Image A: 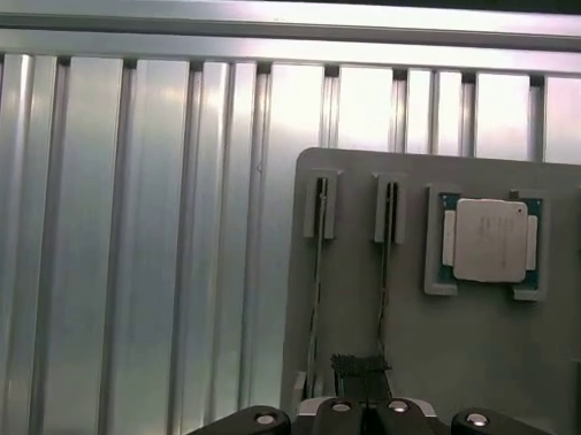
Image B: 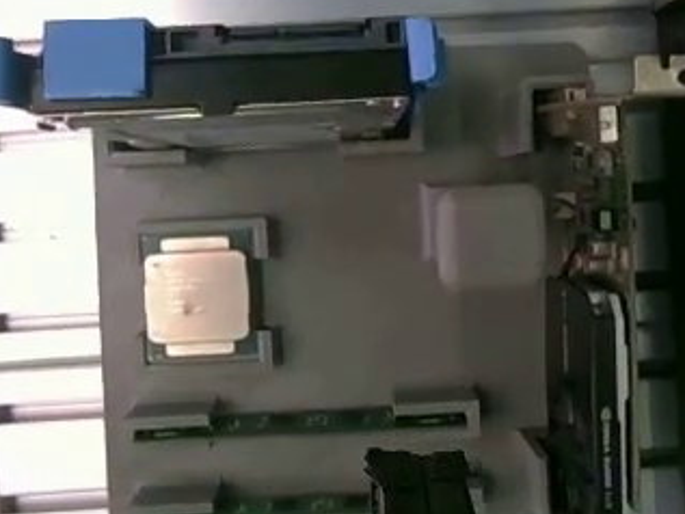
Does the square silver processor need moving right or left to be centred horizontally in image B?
right

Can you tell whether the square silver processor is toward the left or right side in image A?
right

